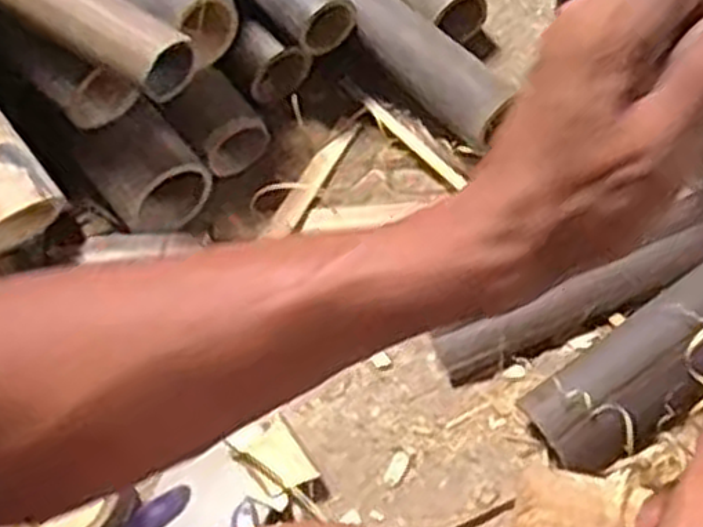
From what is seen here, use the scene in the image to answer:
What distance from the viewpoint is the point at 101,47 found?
0.693 m

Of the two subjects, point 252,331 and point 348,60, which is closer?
point 252,331

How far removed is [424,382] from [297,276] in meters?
0.433

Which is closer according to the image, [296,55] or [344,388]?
[344,388]

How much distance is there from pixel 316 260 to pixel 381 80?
0.562 metres

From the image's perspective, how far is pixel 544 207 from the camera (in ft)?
1.028

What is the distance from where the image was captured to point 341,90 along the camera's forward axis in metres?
0.889

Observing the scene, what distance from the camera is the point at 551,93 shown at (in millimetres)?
310

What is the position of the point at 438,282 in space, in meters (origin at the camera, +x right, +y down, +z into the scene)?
(0.030, 0.006, 0.334)

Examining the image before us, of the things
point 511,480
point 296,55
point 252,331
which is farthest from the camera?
point 296,55

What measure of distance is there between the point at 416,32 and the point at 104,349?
0.586 m

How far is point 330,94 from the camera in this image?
2.919ft

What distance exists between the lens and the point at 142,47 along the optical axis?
2.231 feet

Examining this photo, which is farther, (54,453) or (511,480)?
(511,480)

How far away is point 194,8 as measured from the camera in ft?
2.342

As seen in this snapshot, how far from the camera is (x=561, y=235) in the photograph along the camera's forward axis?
0.314 meters

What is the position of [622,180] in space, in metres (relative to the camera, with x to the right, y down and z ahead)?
(0.085, -0.026, 0.295)

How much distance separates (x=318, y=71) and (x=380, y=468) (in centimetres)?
35.5

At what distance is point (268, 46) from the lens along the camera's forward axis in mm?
850

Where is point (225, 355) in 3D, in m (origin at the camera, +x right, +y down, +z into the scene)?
(-0.042, 0.031, 0.353)

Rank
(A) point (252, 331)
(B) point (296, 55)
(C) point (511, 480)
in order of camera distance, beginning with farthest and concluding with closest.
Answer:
(B) point (296, 55) → (C) point (511, 480) → (A) point (252, 331)

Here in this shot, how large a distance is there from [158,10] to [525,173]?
47.8 centimetres

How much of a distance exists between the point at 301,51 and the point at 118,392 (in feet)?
1.756
